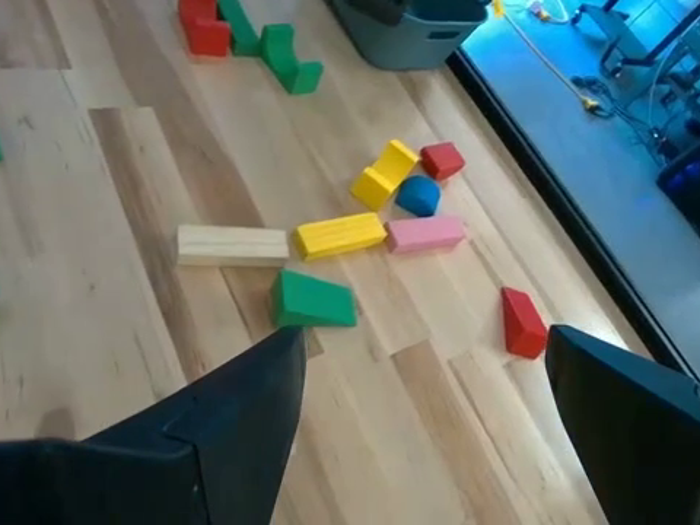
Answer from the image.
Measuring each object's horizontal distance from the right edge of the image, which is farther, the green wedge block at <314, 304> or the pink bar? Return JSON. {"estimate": "the green wedge block"}
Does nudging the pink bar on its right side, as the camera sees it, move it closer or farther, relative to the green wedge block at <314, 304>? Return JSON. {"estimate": "closer"}
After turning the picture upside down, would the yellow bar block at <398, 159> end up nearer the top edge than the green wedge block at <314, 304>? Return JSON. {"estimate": "no"}
